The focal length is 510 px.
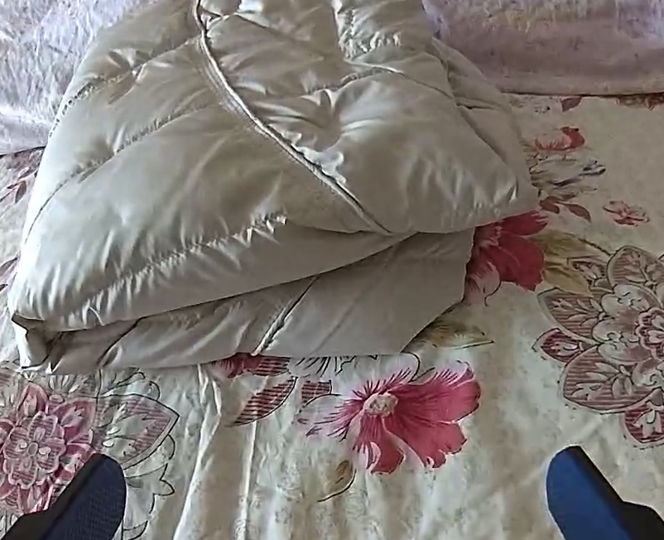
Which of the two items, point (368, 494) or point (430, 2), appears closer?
point (368, 494)

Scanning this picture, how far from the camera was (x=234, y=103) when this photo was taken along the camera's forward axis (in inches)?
10.07

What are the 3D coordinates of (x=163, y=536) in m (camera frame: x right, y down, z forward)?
(-0.081, 0.124, 0.209)

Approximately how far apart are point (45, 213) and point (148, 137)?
0.248 feet

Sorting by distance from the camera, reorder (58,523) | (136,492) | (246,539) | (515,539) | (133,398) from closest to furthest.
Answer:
(58,523), (515,539), (246,539), (136,492), (133,398)

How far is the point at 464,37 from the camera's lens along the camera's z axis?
0.420 metres

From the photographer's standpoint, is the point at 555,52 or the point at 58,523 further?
the point at 555,52

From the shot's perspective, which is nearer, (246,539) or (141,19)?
(246,539)

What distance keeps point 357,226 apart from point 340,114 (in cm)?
5.9

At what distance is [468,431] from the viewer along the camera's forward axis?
21.8cm

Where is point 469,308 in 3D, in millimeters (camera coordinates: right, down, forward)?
(73, 20, 265)

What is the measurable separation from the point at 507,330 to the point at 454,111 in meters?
0.115

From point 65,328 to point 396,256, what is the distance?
0.577 feet

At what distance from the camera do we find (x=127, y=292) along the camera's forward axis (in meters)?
0.227

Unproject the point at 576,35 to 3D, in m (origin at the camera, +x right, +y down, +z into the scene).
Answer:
(0.219, -0.217, 0.390)

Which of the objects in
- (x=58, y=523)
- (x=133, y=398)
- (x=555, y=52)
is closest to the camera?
(x=58, y=523)

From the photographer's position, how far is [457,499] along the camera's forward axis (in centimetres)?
19.8

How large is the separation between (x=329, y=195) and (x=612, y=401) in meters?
0.164

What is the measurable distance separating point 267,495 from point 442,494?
7.9cm

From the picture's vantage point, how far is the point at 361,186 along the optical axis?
0.220m

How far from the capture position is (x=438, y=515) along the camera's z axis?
19.5cm

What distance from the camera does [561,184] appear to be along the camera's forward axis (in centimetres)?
32.5

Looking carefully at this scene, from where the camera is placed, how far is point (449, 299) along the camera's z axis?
0.260 metres
